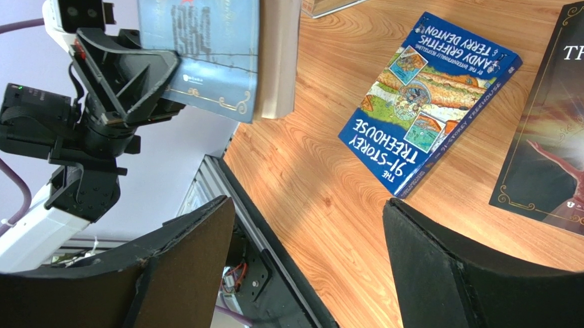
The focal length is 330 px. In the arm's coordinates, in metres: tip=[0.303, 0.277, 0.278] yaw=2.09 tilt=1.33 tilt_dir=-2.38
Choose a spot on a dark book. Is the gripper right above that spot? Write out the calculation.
Dark book: pixel (564, 183)
Going straight down, the gripper lands at: (489, 244)
Error right in the image ≈ 0.072 m
Error up in the image ≈ 0.046 m
Image right, in the arm's axes = (cos(yaw), sin(yaw)) = (cos(2.09), sin(2.09)) = (-0.496, 0.868)
Image up, in the arm's axes = (-sin(yaw), cos(yaw)) = (-0.868, -0.496)
Move = error right * image right + error up * image up = 0.072 * (-0.496, 0.868) + 0.046 * (-0.868, -0.496) = (-0.076, 0.040) m
Goal = tip + move = (0.303, 0.277) + (-0.076, 0.040) = (0.227, 0.317) m
Distance to move = sqrt((-0.076)^2 + 0.040^2) = 0.086 m
Lined up (within 0.02 m)? 0.086 >= 0.02, so no
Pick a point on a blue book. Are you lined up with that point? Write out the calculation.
Blue book: pixel (448, 70)
Going straight down, the gripper lands at: (489, 244)
Error right in the image ≈ -0.001 m
Error up in the image ≈ 0.194 m
Image right, in the arm's axes = (cos(yaw), sin(yaw)) = (cos(2.09), sin(2.09)) = (-0.496, 0.868)
Image up, in the arm's axes = (-sin(yaw), cos(yaw)) = (-0.868, -0.496)
Move = error right * image right + error up * image up = -0.001 * (-0.496, 0.868) + 0.194 * (-0.868, -0.496) = (-0.168, -0.097) m
Goal = tip + move = (0.303, 0.277) + (-0.168, -0.097) = (0.135, 0.180) m
Distance to move = sqrt((-0.168)^2 + (-0.097)^2) = 0.194 m
Lined up (within 0.02 m)? 0.194 >= 0.02, so no
